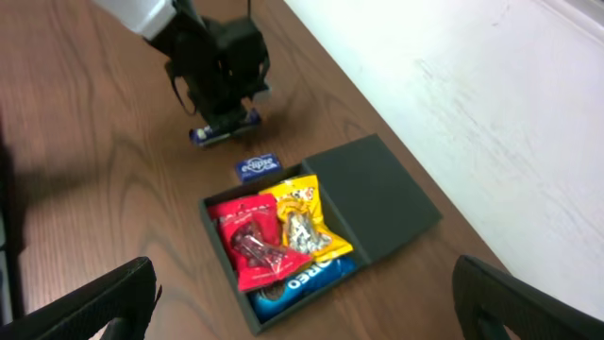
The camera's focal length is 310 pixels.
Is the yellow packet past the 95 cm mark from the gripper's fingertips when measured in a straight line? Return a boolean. False
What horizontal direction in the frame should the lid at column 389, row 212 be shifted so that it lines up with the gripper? Left.
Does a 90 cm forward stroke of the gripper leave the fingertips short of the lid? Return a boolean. False
